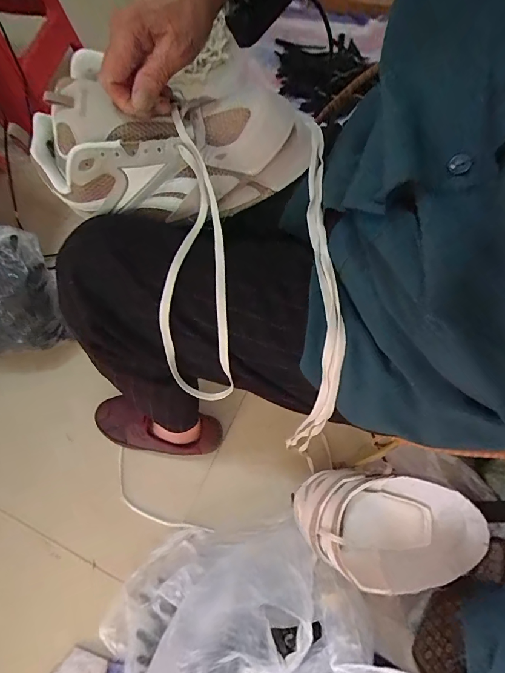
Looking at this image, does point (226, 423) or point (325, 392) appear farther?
point (226, 423)

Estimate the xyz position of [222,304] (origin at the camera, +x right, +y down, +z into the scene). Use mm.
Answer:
(-27, -29, 333)

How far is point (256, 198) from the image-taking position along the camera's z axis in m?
0.394

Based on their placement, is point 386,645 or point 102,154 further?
point 386,645

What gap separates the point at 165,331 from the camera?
1.145 ft

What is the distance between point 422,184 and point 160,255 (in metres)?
0.267

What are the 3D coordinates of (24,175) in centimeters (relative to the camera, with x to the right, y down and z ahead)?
(-53.3, -37.6, 86.6)

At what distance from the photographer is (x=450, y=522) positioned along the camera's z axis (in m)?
0.594

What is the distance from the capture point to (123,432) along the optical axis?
69.7 cm

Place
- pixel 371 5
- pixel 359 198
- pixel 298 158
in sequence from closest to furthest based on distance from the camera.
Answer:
1. pixel 359 198
2. pixel 298 158
3. pixel 371 5

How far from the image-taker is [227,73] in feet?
3.004

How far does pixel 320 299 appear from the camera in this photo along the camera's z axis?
0.332 metres

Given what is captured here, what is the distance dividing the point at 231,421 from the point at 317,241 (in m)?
0.451

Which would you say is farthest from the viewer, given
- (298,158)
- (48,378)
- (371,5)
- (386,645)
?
(371,5)

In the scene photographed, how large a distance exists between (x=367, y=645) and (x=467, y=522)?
239mm

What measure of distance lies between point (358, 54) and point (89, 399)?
4.085ft

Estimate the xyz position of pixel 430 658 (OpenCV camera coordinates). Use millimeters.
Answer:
(251, 454, 521)

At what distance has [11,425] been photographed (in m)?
0.797

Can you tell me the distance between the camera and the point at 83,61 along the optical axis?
1.207 feet

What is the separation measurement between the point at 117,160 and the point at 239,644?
568 millimetres

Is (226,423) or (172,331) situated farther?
(226,423)

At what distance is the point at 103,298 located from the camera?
1.278 ft

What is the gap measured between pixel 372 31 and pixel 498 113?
3.999 ft
